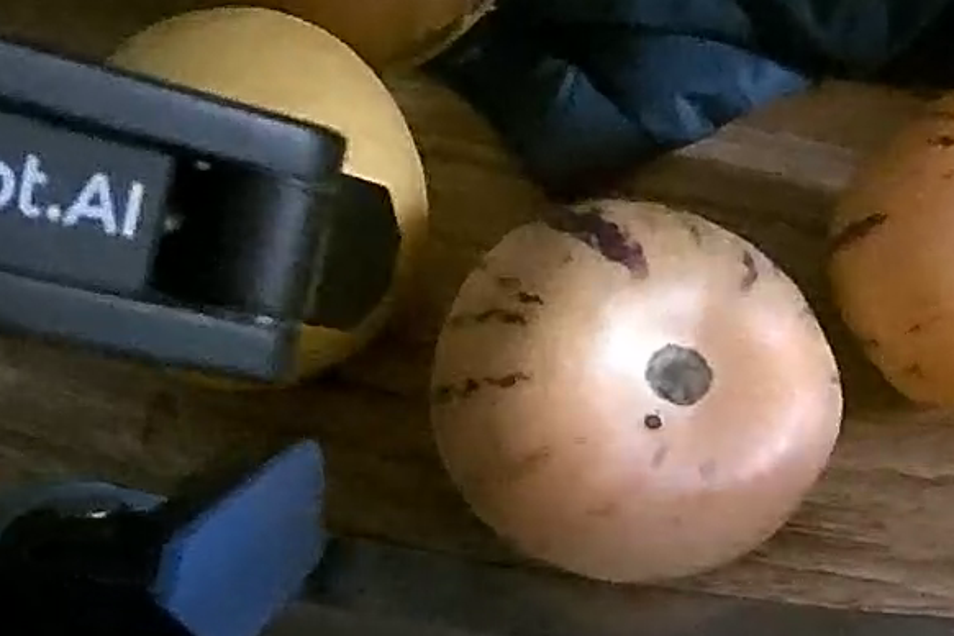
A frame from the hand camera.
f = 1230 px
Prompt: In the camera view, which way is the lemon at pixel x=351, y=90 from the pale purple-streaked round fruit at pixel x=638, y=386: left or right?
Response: Left

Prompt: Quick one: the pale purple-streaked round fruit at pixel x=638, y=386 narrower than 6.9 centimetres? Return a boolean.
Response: True

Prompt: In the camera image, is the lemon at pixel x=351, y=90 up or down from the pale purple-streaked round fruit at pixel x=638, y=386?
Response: Up

